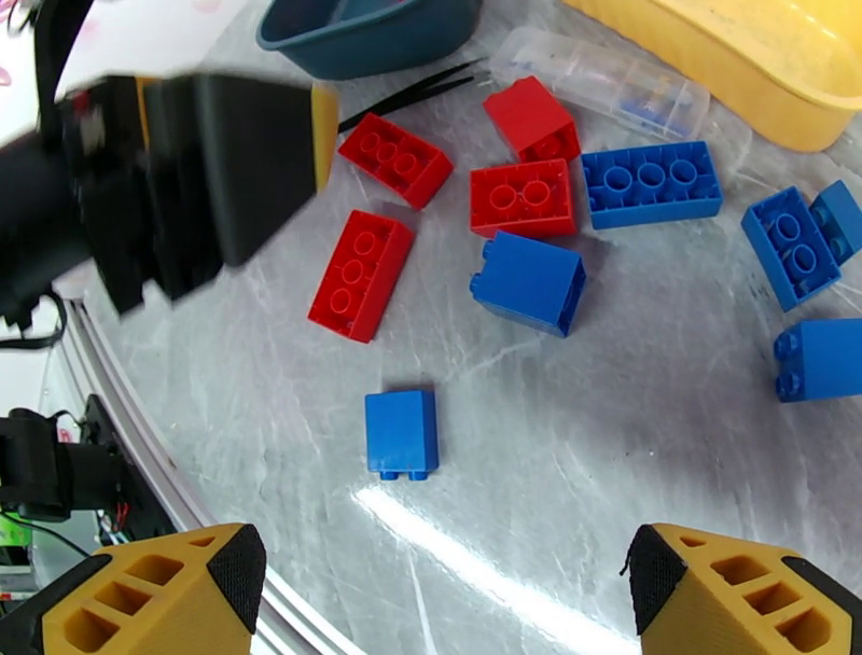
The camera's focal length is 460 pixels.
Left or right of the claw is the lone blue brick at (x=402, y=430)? Left, that's it.
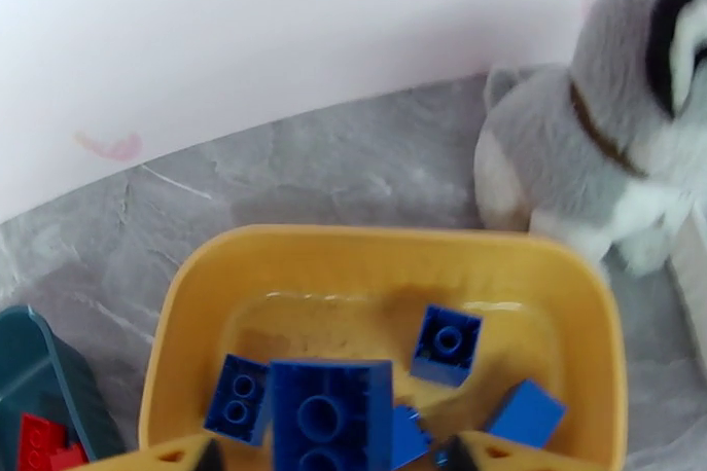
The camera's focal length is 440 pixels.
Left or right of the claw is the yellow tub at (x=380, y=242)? Right, that's it.
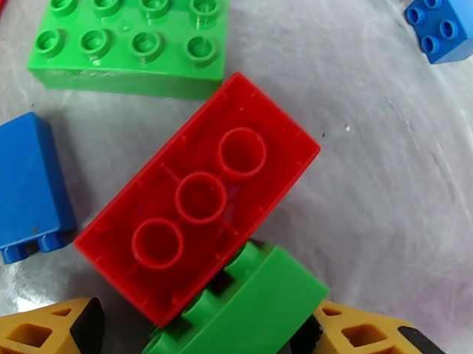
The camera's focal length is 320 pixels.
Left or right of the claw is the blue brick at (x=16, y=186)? Left, that's it.
